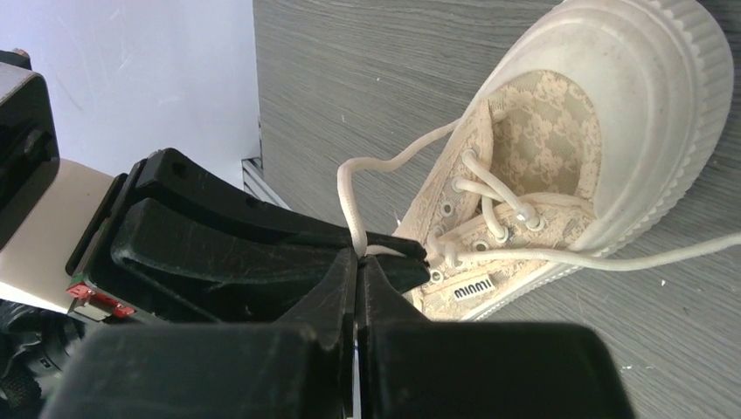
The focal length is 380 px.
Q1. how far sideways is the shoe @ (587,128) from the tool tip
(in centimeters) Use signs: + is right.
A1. +8.8

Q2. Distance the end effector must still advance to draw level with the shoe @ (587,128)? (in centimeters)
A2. 3.4

